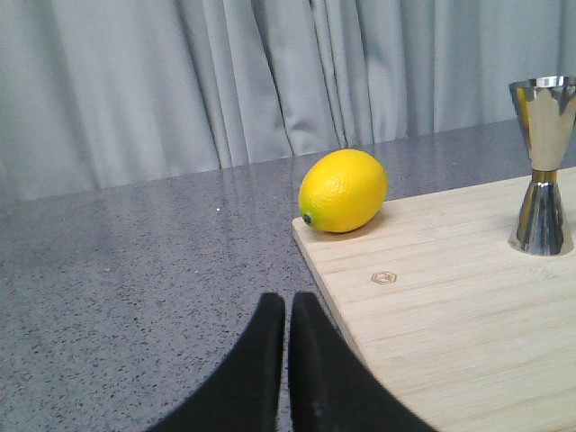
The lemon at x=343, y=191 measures 3.0 inches across.
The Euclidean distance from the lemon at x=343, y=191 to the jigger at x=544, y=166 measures 5.4 inches.
